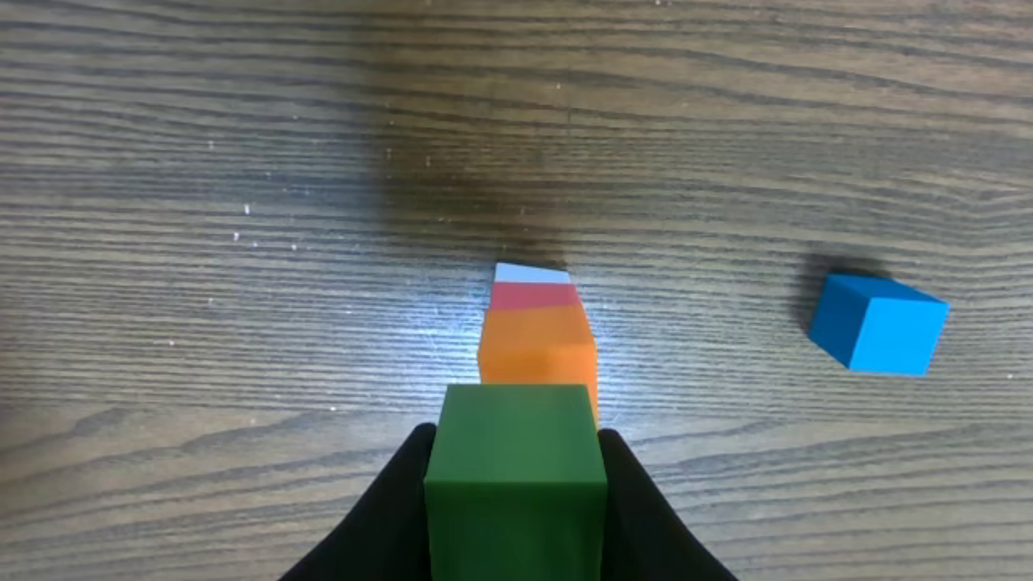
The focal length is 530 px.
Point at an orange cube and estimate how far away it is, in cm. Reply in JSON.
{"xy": [541, 363], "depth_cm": 11.7}
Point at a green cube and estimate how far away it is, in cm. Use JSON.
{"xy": [517, 468], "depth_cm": 8.2}
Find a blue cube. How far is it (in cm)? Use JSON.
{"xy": [875, 323], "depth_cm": 16.7}
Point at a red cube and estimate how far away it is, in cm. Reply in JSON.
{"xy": [530, 297], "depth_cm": 14.8}
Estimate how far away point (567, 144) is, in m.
0.176
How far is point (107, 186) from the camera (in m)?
0.181
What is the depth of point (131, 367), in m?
0.202
